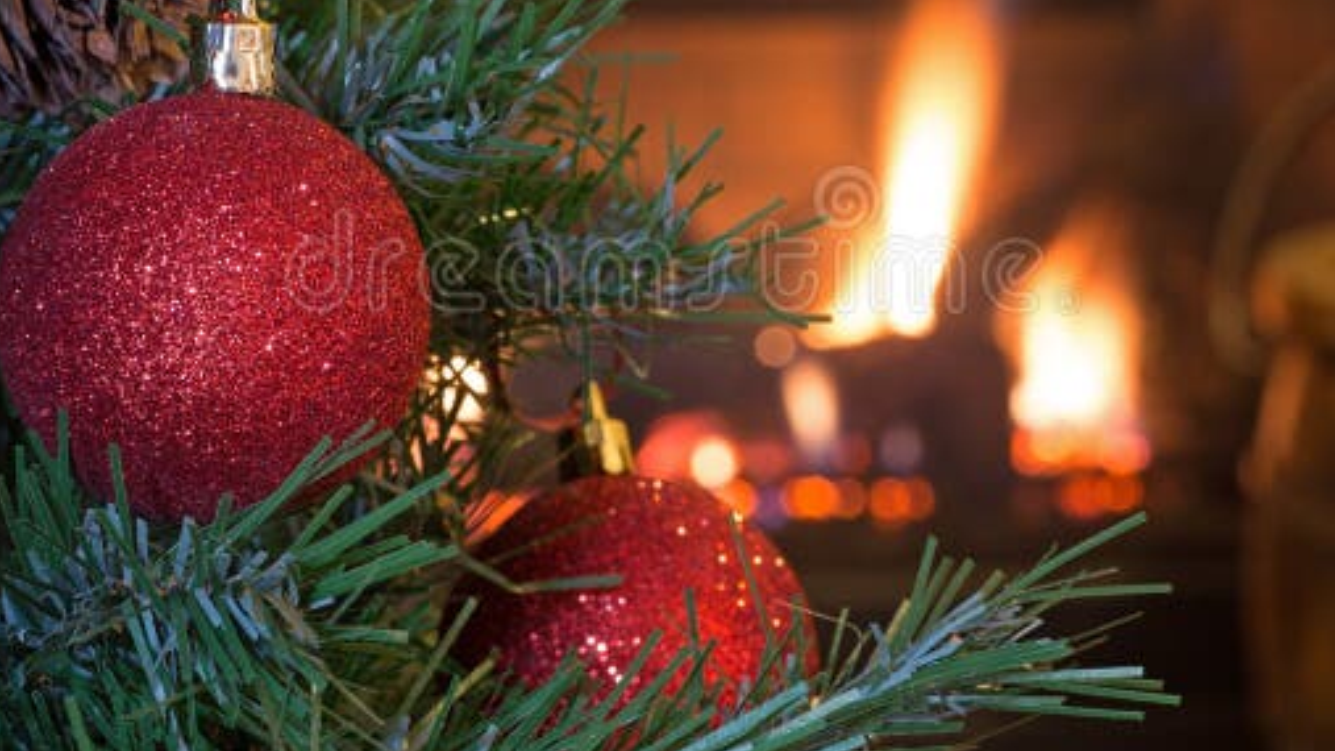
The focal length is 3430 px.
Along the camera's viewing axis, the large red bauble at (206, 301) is 54 cm out.
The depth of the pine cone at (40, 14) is 60 cm.
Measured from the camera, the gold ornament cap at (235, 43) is 57 cm away.
